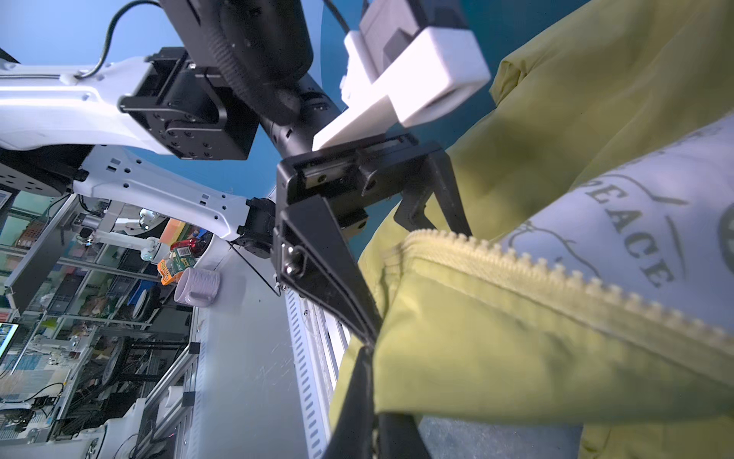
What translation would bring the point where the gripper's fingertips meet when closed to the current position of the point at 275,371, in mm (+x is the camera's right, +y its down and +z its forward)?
(-168, 220, 369)

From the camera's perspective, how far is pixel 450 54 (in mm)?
92

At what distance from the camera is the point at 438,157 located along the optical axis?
0.171 m

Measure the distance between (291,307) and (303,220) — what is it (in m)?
0.429

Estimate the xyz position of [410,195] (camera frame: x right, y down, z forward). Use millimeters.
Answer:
(31, -11, 193)

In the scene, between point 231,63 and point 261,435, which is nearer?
point 231,63

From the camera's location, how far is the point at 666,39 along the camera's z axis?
20.6 centimetres

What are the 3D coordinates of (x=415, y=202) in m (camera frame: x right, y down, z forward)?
(0.034, -0.007, 0.191)

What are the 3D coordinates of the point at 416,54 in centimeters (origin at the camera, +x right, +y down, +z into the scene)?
(1.7, -5.4, 9.5)

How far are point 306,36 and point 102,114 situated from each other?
0.202 metres

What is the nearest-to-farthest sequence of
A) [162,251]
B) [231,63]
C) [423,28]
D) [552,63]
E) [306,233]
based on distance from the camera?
1. [423,28]
2. [306,233]
3. [231,63]
4. [552,63]
5. [162,251]

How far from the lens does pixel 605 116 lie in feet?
0.739

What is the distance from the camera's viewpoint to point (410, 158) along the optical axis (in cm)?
16.1

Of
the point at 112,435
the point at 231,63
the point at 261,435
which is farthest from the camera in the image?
the point at 112,435

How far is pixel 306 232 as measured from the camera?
0.126m

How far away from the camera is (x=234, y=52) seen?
146mm

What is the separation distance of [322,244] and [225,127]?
125 millimetres

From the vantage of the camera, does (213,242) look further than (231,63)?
Yes

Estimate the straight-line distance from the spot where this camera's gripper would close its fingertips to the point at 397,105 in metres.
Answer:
0.094

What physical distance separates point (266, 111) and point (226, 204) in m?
0.307

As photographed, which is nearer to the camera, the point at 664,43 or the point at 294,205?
the point at 294,205

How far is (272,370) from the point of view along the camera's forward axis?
47.1cm

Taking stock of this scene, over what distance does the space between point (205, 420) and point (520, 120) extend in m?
0.780

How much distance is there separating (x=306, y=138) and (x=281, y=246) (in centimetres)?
6.9

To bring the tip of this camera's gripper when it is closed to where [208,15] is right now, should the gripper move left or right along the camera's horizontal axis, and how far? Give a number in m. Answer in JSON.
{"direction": "left", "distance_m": 0.085}

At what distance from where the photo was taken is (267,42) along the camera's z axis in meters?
0.148

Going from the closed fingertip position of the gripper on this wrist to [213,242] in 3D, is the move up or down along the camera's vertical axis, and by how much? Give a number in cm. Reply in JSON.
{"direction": "down", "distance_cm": 3.9}
